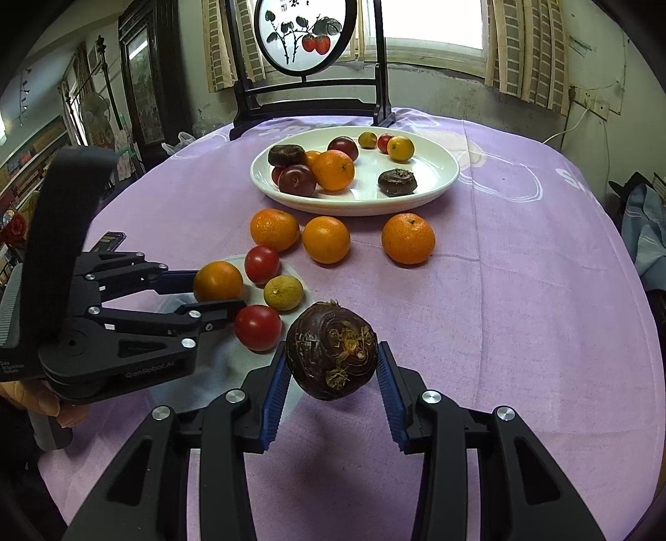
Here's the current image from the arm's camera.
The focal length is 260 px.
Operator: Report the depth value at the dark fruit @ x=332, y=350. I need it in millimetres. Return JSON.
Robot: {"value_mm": 101}
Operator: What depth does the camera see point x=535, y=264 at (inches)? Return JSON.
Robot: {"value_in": 7.3}
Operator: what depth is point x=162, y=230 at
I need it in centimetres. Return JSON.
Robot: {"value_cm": 27.6}
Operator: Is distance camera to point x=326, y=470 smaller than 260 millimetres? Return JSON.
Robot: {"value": true}
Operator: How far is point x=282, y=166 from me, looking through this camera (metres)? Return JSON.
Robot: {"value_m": 0.252}
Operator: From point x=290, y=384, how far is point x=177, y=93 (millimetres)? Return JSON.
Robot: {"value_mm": 1758}
